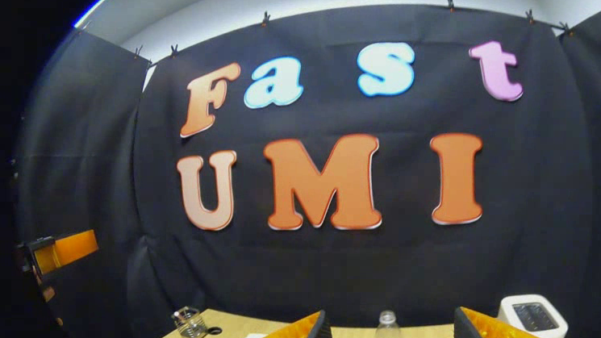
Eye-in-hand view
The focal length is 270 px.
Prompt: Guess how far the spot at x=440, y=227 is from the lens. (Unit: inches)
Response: 25.5 inches

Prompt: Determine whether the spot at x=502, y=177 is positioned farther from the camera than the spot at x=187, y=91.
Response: no

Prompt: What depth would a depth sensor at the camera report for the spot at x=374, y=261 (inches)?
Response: 27.4 inches

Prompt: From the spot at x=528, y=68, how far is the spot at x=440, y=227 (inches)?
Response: 29.7 inches

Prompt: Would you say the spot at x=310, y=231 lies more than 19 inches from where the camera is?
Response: yes

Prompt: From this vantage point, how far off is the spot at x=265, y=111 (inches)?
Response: 32.9 inches

